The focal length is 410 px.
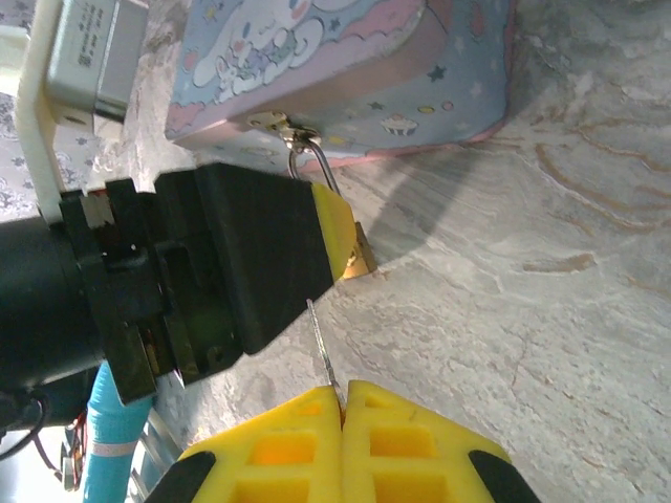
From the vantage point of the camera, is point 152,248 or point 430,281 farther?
point 430,281

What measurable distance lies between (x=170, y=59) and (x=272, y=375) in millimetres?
402

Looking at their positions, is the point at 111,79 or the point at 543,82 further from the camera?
the point at 543,82

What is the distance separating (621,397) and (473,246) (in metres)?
0.074

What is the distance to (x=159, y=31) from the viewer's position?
51.4cm

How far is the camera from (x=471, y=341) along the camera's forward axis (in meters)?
0.167

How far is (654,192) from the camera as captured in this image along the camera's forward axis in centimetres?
13.5

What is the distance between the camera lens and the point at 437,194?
19.2cm

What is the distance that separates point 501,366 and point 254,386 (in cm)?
15.5

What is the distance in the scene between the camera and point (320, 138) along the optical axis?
7.89 inches

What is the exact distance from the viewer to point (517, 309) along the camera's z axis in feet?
0.515

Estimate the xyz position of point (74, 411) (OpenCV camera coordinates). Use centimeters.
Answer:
(-25.0, 15.2, 38.6)

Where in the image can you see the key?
[323,351]

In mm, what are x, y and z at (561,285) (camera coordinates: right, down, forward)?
(82, 12, 148)

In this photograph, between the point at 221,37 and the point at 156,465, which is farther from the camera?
the point at 156,465

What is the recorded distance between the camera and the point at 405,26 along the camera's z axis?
124 mm

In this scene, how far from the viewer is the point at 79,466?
39.0 centimetres

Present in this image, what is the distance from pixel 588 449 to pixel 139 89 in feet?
1.900
